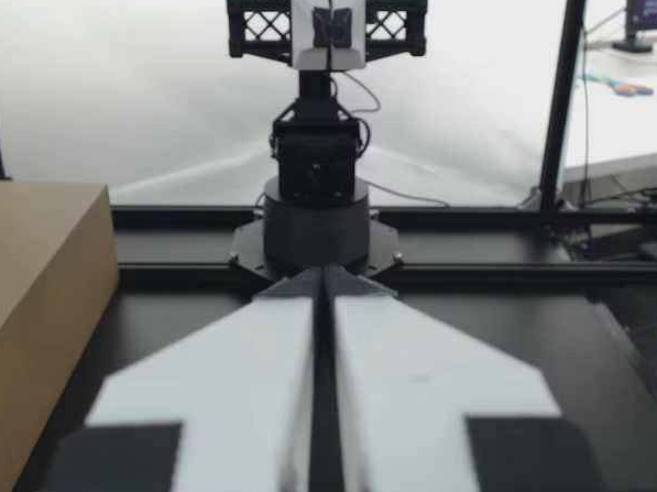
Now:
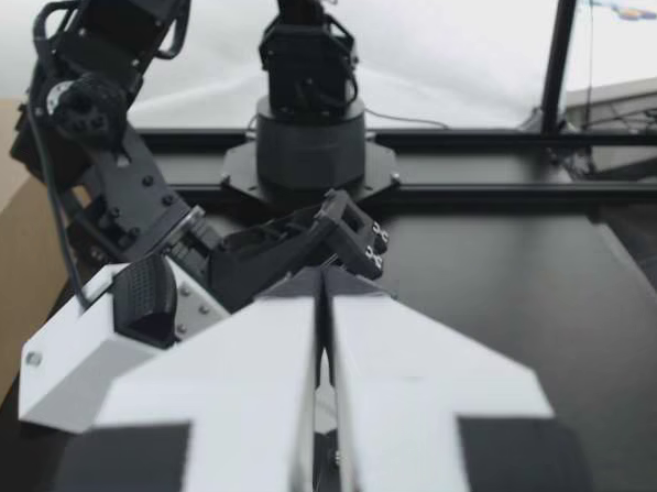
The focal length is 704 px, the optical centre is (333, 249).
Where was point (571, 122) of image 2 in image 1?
[569, 201]
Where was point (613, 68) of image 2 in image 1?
[610, 146]
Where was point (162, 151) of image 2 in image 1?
[170, 227]
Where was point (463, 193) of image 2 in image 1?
[465, 272]
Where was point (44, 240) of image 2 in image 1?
[57, 322]
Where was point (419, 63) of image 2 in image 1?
[421, 142]
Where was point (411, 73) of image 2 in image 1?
[413, 151]
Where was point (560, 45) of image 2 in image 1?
[557, 129]
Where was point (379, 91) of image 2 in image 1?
[382, 169]
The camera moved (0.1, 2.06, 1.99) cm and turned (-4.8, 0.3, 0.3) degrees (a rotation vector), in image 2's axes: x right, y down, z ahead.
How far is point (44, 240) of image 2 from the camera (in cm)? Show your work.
Same point in image 1: (57, 322)
Lens distortion: small
Corrected for the turn = (57, 322) rotated by (4.8, -0.3, -0.3) degrees = (54, 264)
Disparity in y = 264 − 240 = 24 px
Pixels from centre = 264 − 249 = 15 px
Depth = (focal length × move down − pixels from centre × move ahead) / disparity = (704 × 2.06 − 15 × 1.99) / 24 = (1450.24 − 29.85) / 24 = 1420.39 / 24 = 59.2 cm
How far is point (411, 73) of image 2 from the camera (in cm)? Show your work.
Same point in image 1: (413, 151)
Lens distortion: small
Corrected for the turn = (413, 151) rotated by (4.8, -0.3, -0.3) degrees = (410, 90)
Disparity in y = 90 − 73 = 17 px
Pixels from centre = 90 − 249 = -159 px
Depth = (focal length × move down − pixels from centre × move ahead) / disparity = (704 × 2.06 − (-159) × 1.99) / 17 = (1450.24 − (-316.41)) / 17 = 1766.65 / 17 = 103.9 cm
